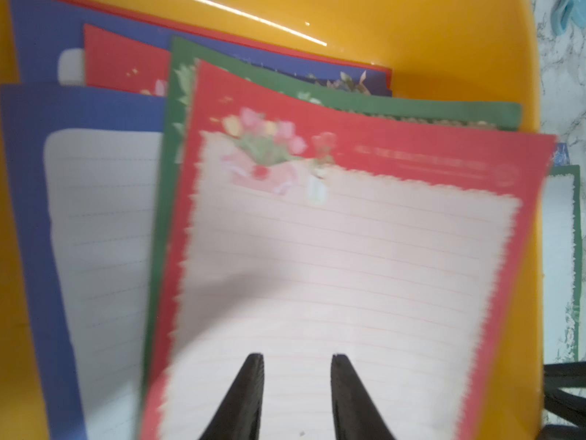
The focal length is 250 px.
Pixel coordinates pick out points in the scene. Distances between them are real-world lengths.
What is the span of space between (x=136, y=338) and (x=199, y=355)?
0.028m

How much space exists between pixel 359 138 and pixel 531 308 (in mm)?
109

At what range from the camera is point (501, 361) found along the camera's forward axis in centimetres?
11.9

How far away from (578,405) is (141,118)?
228mm

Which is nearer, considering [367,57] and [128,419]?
[128,419]

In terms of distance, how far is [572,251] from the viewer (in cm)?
32.1

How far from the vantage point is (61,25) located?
0.090m

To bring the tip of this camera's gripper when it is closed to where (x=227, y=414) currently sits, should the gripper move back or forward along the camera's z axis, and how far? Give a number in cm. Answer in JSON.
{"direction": "back", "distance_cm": 3.1}

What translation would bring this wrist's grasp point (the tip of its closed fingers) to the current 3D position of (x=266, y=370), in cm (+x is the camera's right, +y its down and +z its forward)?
(-1.5, 2.0, 3.1)

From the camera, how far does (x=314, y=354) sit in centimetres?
13.1

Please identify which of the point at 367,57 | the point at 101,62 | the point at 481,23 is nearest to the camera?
the point at 101,62

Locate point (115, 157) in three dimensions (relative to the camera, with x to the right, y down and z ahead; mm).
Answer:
(-70, -23, 97)

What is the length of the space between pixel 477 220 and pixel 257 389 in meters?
0.123

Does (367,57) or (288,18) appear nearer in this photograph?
(288,18)

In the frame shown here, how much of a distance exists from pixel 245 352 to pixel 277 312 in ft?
0.077

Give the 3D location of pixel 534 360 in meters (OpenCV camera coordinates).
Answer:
(0.111, 0.060, 0.111)

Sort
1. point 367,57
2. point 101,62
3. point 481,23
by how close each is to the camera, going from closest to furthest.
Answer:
point 101,62
point 481,23
point 367,57

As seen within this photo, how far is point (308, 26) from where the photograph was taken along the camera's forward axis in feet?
0.422

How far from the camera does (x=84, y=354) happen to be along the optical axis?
95 mm

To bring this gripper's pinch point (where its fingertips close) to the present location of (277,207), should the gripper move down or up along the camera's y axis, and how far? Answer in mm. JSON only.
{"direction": "up", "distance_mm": 58}

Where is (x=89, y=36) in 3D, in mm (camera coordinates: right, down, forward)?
(-76, -64, 93)

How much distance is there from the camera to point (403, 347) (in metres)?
0.131

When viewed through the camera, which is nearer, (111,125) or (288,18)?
(111,125)

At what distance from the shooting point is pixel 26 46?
0.085 metres

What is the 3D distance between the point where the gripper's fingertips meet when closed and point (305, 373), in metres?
0.043

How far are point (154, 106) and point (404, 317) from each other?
0.151m

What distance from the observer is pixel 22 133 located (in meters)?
0.085
